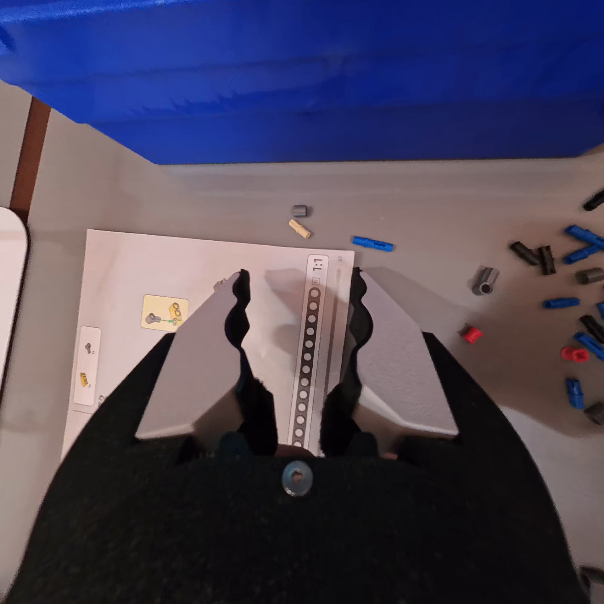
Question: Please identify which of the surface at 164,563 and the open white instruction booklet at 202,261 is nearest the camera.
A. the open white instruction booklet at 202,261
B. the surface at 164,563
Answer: B

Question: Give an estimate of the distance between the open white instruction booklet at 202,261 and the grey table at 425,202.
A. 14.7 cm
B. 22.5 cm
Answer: A

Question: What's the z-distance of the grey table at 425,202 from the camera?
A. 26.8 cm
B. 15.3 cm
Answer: B

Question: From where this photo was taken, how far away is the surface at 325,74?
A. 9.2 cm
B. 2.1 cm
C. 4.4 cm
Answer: A

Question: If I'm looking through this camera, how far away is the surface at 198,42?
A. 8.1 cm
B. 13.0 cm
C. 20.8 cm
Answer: A

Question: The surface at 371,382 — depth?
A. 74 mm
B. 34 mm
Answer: A

